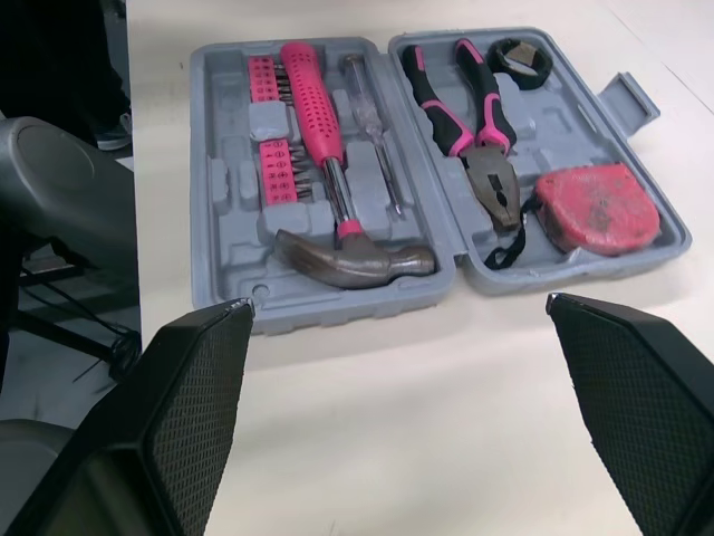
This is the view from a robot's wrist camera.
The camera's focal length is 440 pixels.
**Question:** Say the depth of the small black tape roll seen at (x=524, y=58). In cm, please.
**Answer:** ~31.2 centimeters

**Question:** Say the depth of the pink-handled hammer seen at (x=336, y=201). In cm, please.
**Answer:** ~23.0 centimeters

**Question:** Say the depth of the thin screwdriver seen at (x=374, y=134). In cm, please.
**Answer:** ~25.8 centimeters

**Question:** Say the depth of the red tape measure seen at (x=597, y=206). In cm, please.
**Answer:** ~22.9 centimeters

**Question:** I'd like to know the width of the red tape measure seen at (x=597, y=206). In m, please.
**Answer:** ~0.060 meters

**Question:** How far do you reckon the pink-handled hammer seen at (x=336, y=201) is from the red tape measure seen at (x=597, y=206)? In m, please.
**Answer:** ~0.136 meters

